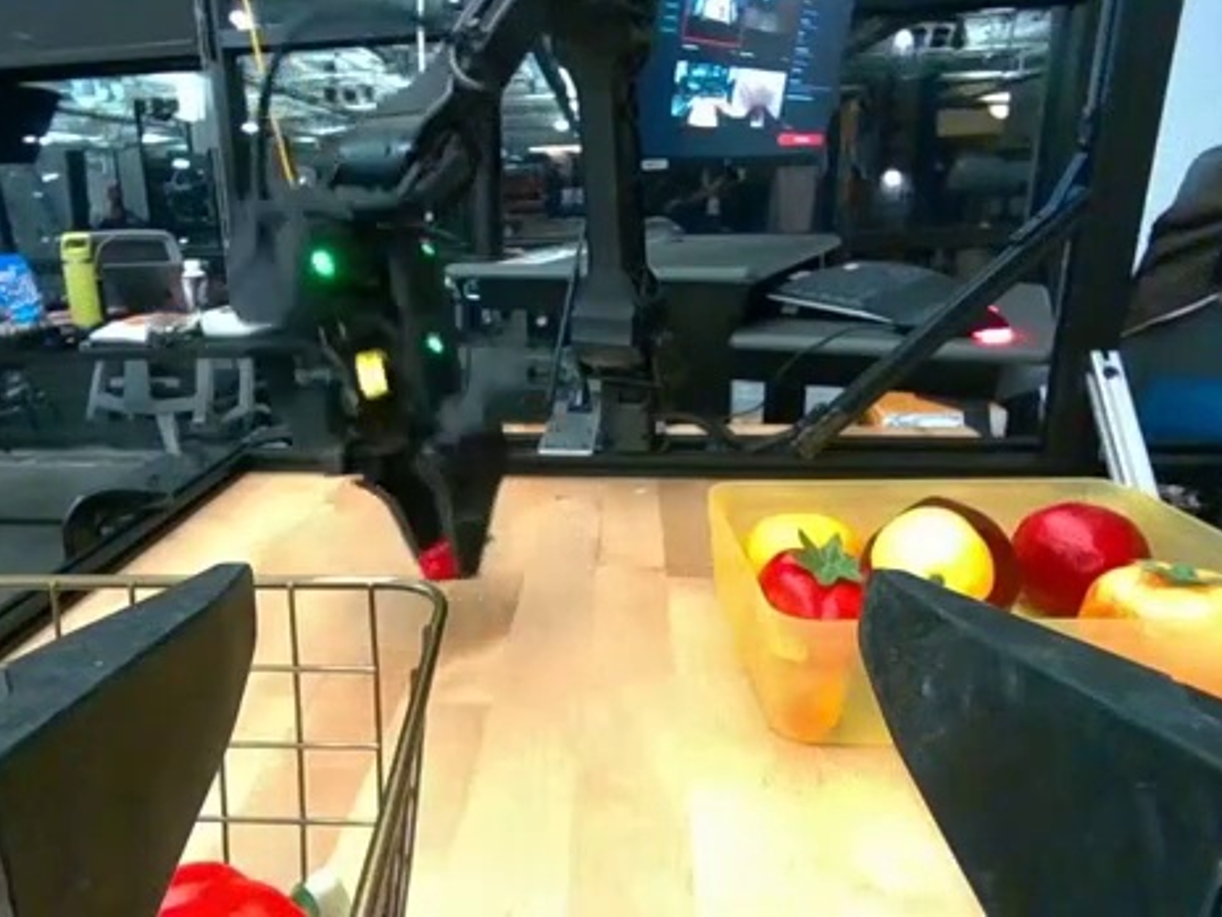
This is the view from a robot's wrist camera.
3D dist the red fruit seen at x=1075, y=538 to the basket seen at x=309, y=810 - 373 millimeters
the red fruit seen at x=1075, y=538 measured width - 53 millimeters
